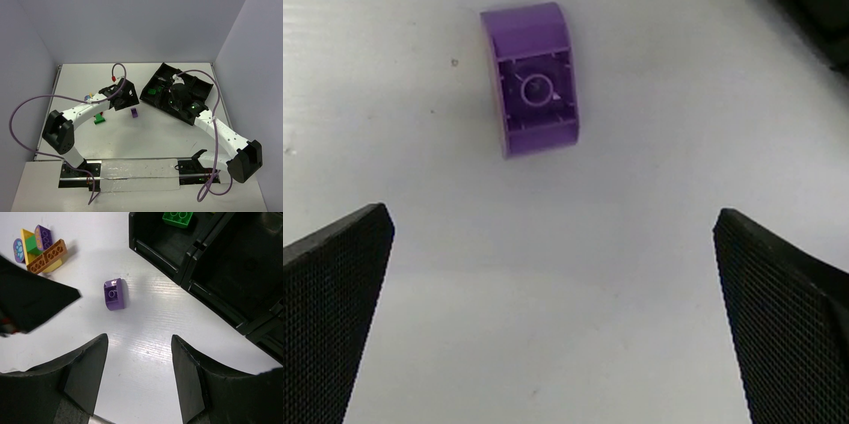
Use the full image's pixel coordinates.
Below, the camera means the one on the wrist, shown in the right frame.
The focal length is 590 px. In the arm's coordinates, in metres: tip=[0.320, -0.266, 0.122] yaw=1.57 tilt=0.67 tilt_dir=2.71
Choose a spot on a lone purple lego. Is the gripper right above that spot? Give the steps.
Lone purple lego: at (533, 77)
Spot straight below the gripper: (477, 116)
Error right in the image ≈ 0.020 m
Error up in the image ≈ 0.019 m
Image right, in the arm's axes = (cos(yaw), sin(yaw)) = (cos(1.57), sin(1.57)) = (0.001, 1.000)
Image up, in the arm's axes = (-sin(yaw), cos(yaw)) = (-1.000, 0.001)
Move = error right × image right + error up × image up = 0.020 × (0.001, 1.000) + 0.019 × (-1.000, 0.001) = (-0.019, 0.020) m
Goal = tip + move = (0.320, -0.266) + (-0.019, 0.020) = (0.301, -0.246) m
Length of the move = √((-0.019)² + 0.020²) = 0.028 m
Lined up (within 0.02 m)? 0.028 ≥ 0.02, so no
